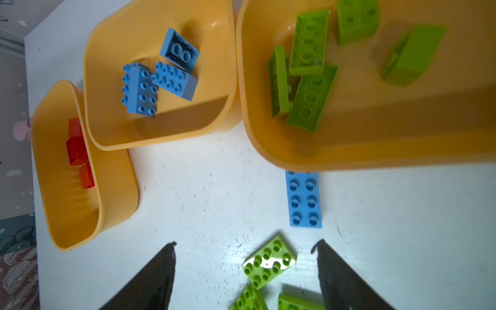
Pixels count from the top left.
need width of the lime green lego at (416, 48)
I need it in inches.
1.1 inches
Estimate how far the lime green lego at (416, 48) lies from the blue lego at (303, 197) in the physical scene. I need it in inches.
5.7 inches
